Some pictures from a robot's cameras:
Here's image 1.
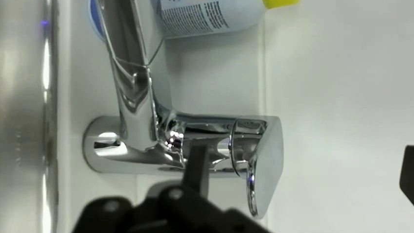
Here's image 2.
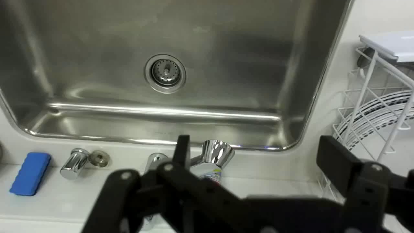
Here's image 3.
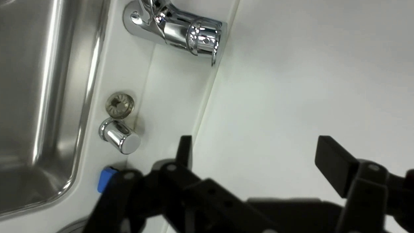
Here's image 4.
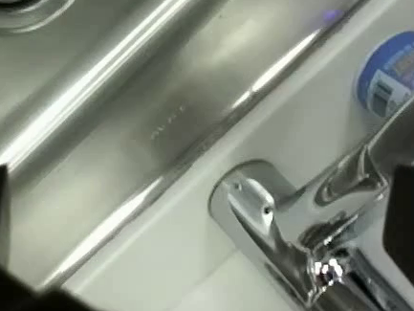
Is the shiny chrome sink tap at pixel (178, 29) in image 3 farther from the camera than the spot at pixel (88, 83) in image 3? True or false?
False.
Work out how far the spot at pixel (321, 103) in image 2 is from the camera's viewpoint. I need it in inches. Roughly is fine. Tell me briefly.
About 21 in from the camera.
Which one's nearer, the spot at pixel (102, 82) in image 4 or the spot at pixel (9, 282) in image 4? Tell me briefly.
Going with the spot at pixel (9, 282) in image 4.
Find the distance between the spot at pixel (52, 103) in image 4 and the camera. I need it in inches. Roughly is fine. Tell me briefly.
It's 21 in away.
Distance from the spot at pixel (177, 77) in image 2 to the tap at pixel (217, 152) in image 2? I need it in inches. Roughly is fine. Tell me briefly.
Just about 13 in.
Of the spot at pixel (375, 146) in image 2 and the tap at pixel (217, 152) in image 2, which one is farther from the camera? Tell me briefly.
The spot at pixel (375, 146) in image 2 is the more distant one.
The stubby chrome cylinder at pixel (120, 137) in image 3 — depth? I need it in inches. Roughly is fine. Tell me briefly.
About 17 in.
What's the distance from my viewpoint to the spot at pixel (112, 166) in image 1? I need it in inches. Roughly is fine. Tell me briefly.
Around 14 in.
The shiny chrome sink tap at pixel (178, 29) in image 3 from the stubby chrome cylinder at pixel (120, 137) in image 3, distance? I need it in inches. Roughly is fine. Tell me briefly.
The distance is about 9 in.
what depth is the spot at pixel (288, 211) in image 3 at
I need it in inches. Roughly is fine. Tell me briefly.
Roughly 4 in.
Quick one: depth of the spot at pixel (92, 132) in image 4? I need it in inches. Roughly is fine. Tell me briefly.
The camera is 21 in from the spot at pixel (92, 132) in image 4.
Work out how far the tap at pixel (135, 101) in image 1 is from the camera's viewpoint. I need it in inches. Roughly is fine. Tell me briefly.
That's 11 in.
